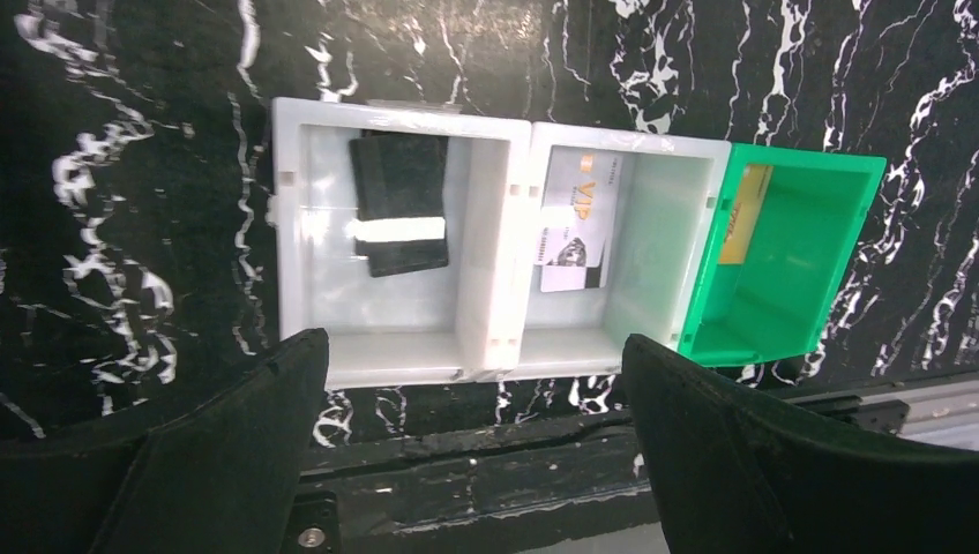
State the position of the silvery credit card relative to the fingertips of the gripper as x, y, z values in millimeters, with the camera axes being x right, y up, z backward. [75, 95, -195]
